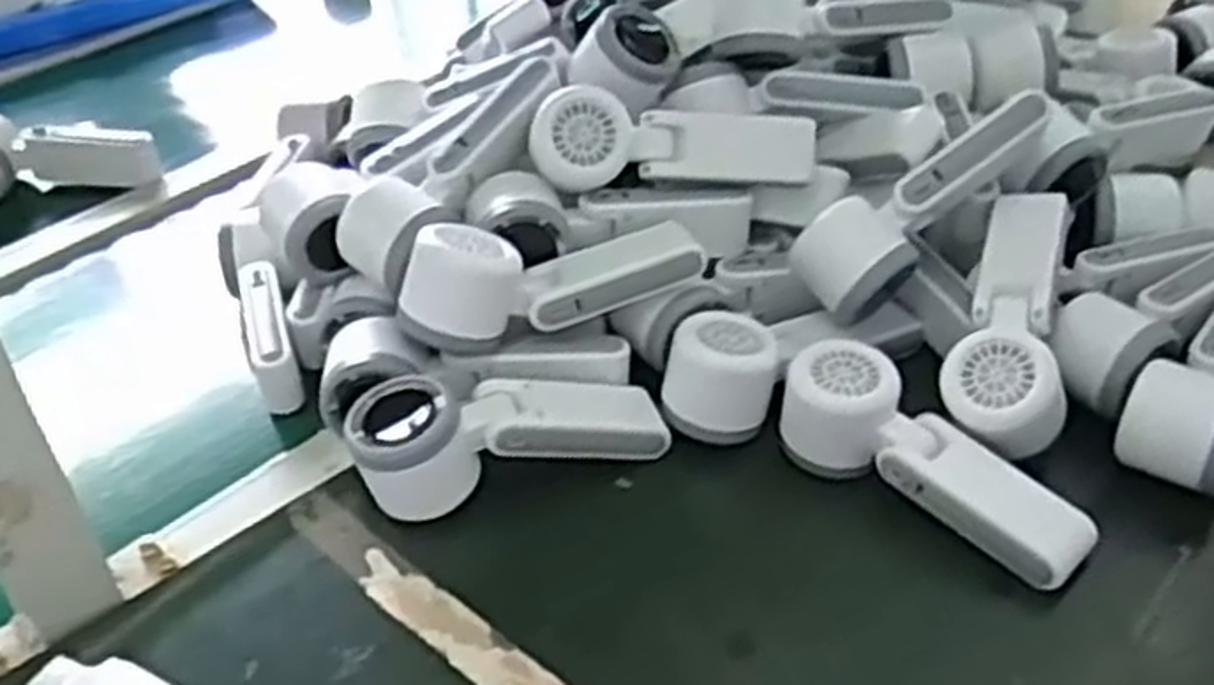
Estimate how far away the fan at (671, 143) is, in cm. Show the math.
Edges: (527, 137), (816, 137)
Physical size ≈ 17.0 cm
Size in the image = 816 − 527 = 289 px
Focal length ≈ 1180 px
Depth = focal length × physical size / size in the image = 1180 × 17.0 / 289 = 69.4 cm
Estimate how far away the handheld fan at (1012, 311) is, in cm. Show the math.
Edges: (1015, 193), (1010, 459)
Physical size ≈ 14.4 cm
Size in the image = √((1015 − 1010)² + (459 − 193)²) = 266 px
Depth = focal length × physical size / size in the image = 1180 × 14.4 / 266 = 63.9 cm
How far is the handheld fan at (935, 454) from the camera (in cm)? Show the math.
Edges: (788, 365), (1064, 583)
Physical size ≈ 17.9 cm
Size in the image = √((1064 − 788)² + (583 − 365)²) = 352 px
Depth = focal length × physical size / size in the image = 1180 × 17.9 / 352 = 60.0 cm
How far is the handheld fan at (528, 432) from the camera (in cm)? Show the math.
Edges: (356, 469), (645, 391)
Physical size ≈ 15.6 cm
Size in the image = √((645 − 356)² + (469 − 391)²) = 299 px
Depth = focal length × physical size / size in the image = 1180 × 15.6 / 299 = 61.6 cm
